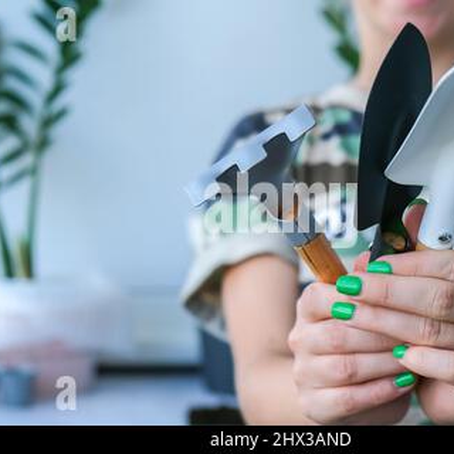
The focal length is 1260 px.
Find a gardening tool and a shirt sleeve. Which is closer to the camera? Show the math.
Gardening tool: at (390, 132), depth ≈ 64.9 cm
Shirt sleeve: at (226, 241), depth ≈ 102.2 cm
Compare the depths: 64.9 < 102.2
Closer: gardening tool
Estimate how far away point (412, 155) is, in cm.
64.2
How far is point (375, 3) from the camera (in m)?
1.017
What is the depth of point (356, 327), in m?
0.694
